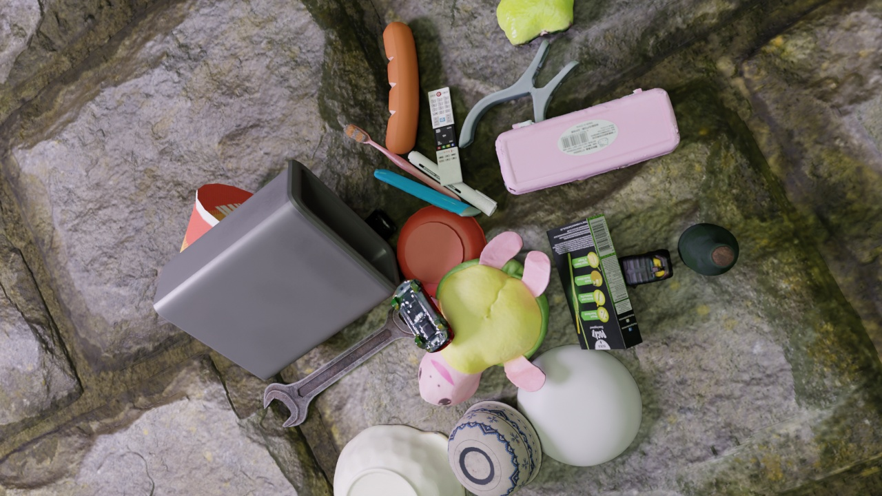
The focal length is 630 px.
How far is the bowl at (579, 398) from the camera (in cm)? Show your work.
Endpoints: (517, 403), (642, 403)
Physical span ~ 14.9 cm
Apparent span = 642 - 517 = 125 px
Distance from the camera = focal length * physical span / apparent span = 630 * 14.9 / 125 = 75.1 cm
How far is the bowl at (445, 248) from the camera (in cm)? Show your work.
Endpoints: (404, 277), (474, 217)
Physical span ~ 11.6 cm
Apparent span = sqrt((474 - 404)**2 + (277 - 217)**2) = 92 px
Distance from the camera = focal length * physical span / apparent span = 630 * 11.6 / 92 = 79.4 cm
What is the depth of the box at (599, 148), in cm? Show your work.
Endpoints: (499, 168), (674, 112)
Physical span ~ 21.0 cm
Apparent span = sqrt((674 - 499)**2 + (168 - 112)**2) = 184 px
Distance from the camera = focal length * physical span / apparent span = 630 * 21.0 / 184 = 71.9 cm
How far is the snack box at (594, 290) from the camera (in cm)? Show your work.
Endpoints: (575, 222), (613, 349)
Physical span ~ 15.2 cm
Apparent span = sqrt((613 - 575)**2 + (349 - 222)**2) = 133 px
Distance from the camera = focal length * physical span / apparent span = 630 * 15.2 / 133 = 72.0 cm
